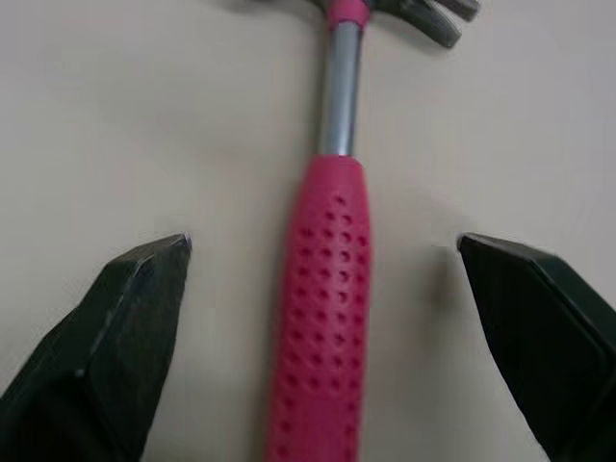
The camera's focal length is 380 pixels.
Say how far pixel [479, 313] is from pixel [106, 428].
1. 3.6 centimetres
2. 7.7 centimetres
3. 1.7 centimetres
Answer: 2
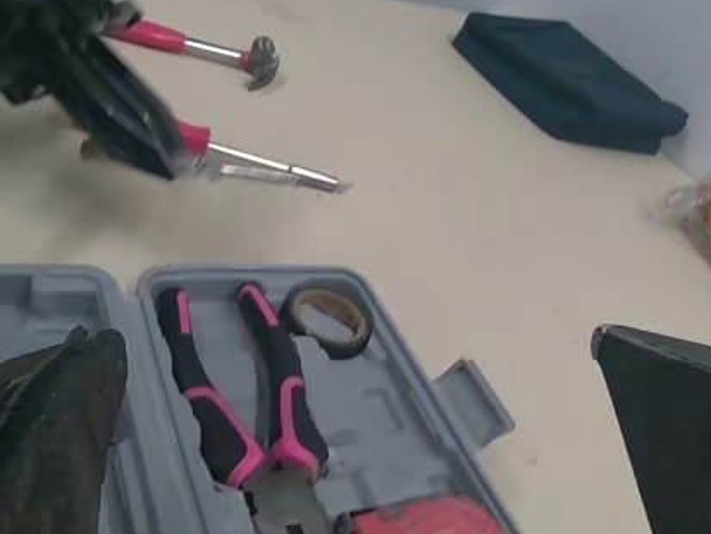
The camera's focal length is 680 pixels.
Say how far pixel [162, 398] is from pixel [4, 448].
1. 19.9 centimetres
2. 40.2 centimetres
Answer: 1
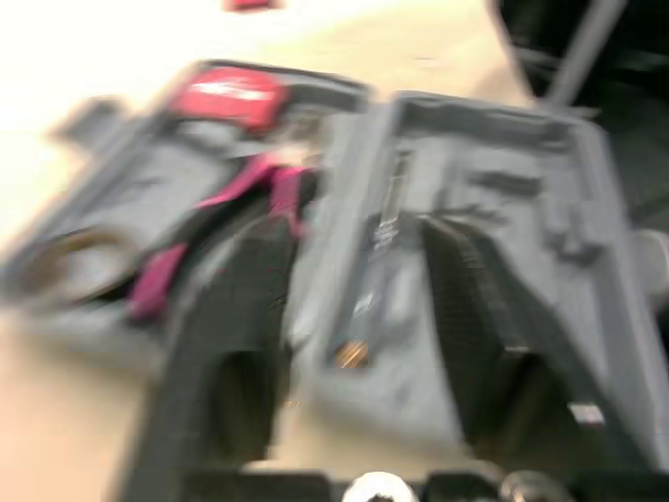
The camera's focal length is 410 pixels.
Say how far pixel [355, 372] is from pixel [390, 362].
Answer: 1.4 centimetres
